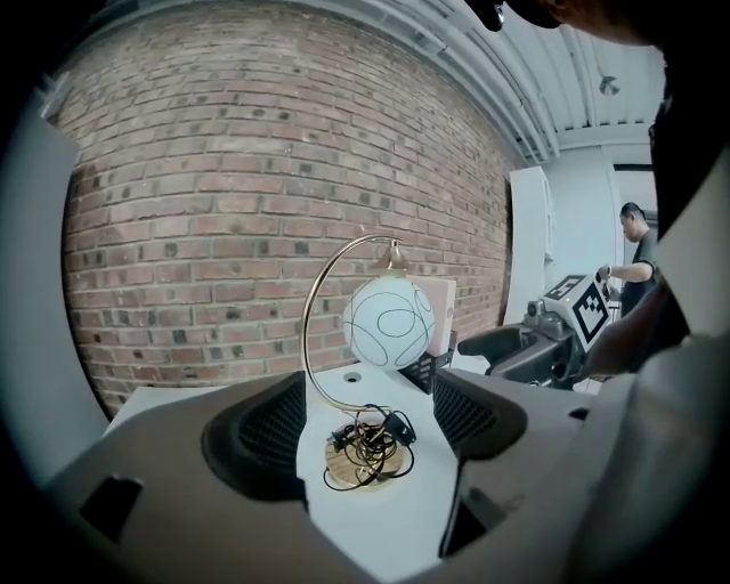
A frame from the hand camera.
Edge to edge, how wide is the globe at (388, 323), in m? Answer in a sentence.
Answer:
The globe at (388, 323) is roughly 0.115 metres across.
